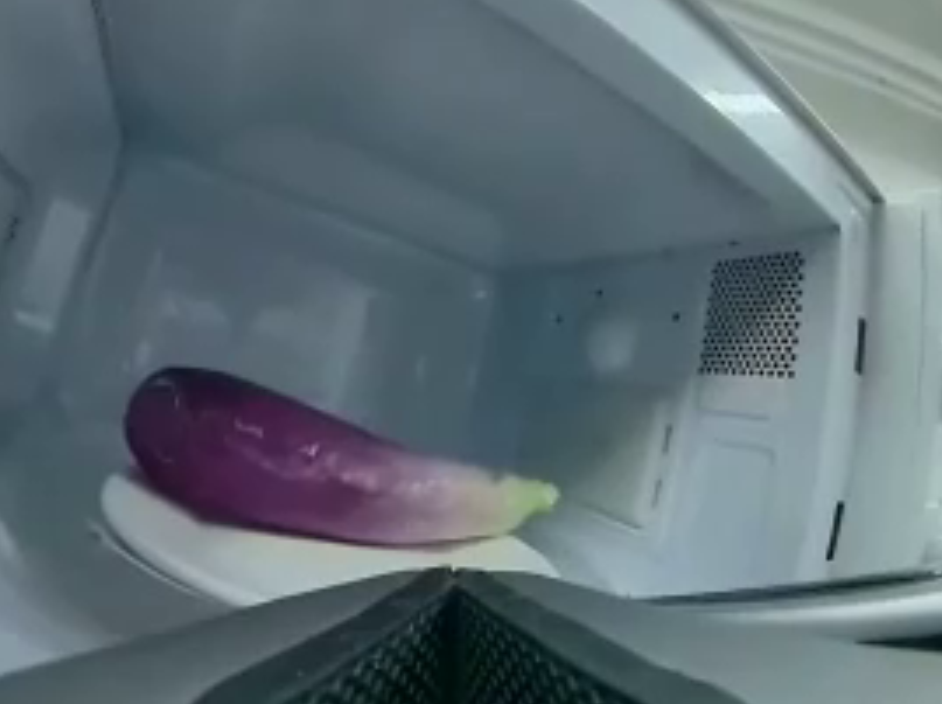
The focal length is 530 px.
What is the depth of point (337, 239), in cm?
34.6
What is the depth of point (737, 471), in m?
0.201
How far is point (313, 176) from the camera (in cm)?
30.6
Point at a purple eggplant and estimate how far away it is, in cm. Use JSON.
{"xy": [222, 443], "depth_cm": 15.0}
